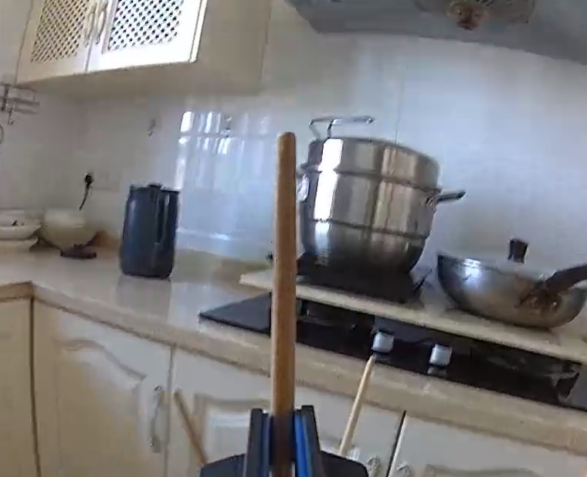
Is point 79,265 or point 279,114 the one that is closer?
point 79,265

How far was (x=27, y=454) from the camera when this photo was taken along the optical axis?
0.936 meters

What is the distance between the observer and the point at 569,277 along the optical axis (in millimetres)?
618

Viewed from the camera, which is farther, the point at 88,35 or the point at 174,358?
the point at 88,35

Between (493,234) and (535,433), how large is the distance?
637 mm

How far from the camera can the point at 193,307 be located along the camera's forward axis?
0.915 m

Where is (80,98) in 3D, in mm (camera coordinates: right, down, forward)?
(-728, -507, 1496)

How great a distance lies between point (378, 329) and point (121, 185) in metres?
1.059

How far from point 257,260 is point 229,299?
1.088 ft

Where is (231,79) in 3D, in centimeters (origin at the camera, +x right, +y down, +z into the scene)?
(-15.9, -42.3, 120.2)

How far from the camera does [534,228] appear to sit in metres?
1.073

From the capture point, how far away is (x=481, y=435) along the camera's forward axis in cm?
59.2

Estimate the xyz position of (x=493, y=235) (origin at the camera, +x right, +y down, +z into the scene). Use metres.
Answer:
(0.494, -0.018, 1.111)

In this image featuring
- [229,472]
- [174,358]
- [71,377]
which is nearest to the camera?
[229,472]

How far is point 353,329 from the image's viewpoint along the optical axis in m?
0.850

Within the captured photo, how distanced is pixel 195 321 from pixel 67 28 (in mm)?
980

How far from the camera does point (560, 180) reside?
1047 mm

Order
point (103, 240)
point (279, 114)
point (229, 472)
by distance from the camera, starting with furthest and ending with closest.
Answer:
point (103, 240)
point (279, 114)
point (229, 472)

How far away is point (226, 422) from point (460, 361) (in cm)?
42.3

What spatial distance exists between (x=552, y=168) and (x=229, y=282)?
86.6cm

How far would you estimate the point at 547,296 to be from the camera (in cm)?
69.6

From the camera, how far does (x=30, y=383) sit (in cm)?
94.1

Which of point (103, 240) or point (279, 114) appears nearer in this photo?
point (279, 114)
